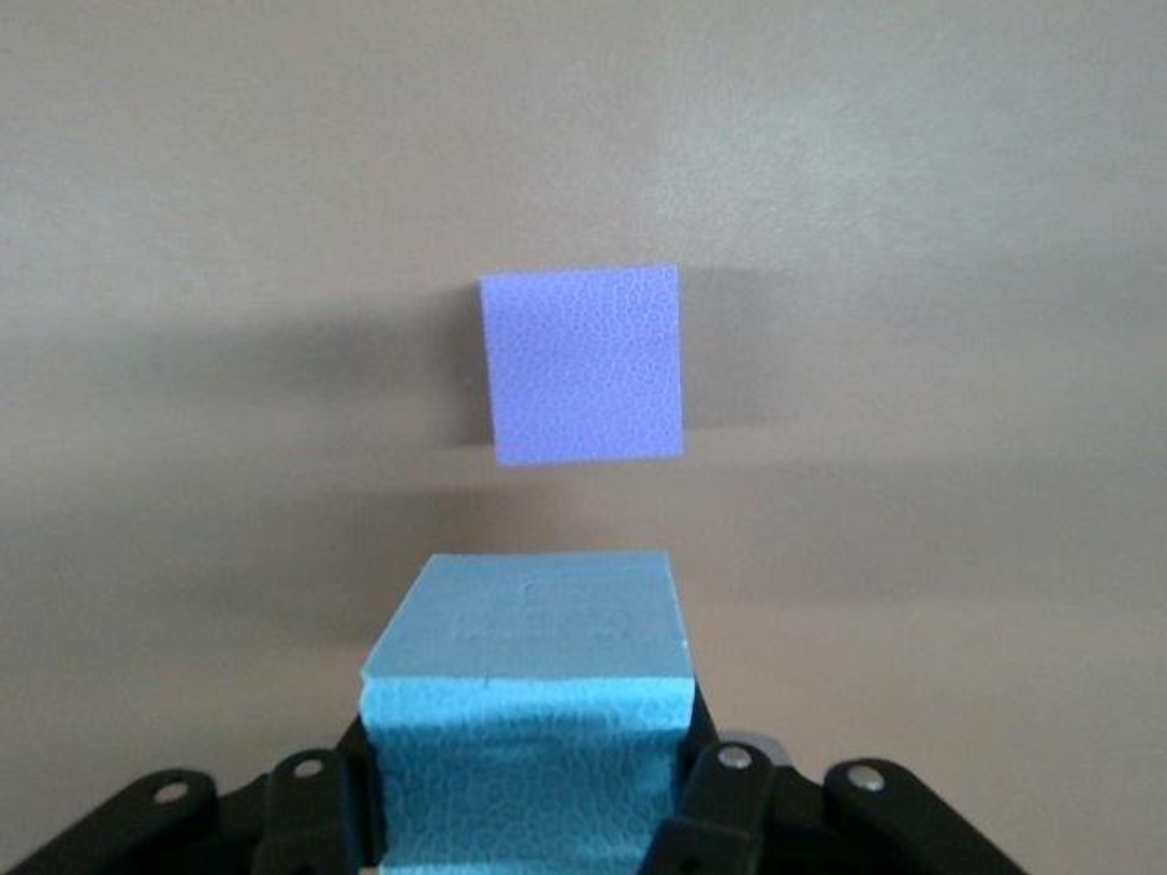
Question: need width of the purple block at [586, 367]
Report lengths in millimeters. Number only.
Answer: 57

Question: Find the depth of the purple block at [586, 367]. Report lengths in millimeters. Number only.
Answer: 208

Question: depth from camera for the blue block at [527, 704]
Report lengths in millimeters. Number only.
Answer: 123

